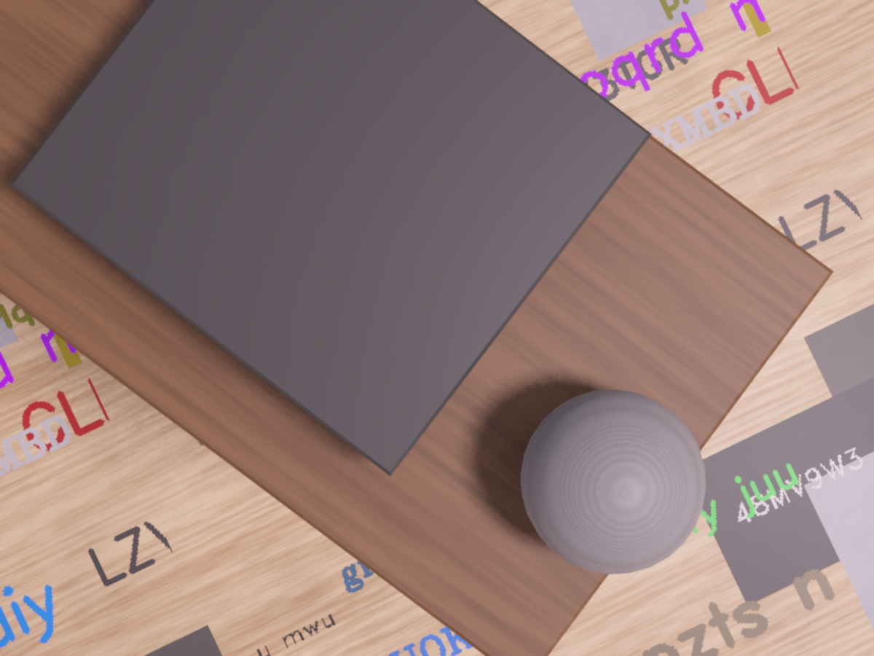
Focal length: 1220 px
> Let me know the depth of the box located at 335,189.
26.2 cm
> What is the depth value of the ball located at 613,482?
24.7 cm
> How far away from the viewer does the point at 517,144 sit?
26.2 cm
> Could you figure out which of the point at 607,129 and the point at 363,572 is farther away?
the point at 363,572
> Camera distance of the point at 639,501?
24.7 cm
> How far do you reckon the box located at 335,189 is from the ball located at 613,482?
8.5 cm
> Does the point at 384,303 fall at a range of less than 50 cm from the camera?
yes
